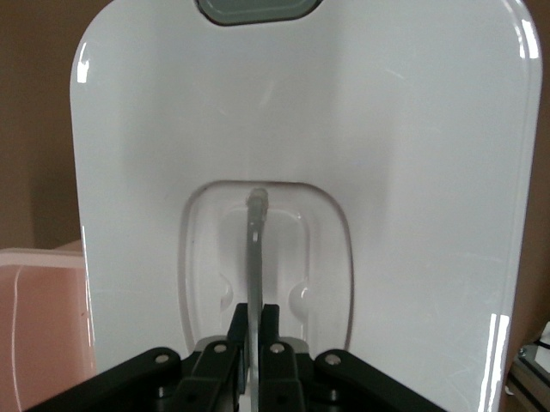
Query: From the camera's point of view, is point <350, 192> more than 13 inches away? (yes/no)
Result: no
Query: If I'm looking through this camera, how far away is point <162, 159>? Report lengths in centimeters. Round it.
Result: 16 centimeters
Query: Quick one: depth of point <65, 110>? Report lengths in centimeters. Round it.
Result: 40 centimeters
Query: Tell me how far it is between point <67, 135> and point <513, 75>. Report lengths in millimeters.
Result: 453 millimeters
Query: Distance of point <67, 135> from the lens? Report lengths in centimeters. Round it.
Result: 41 centimeters
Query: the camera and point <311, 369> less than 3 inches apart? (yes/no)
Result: no
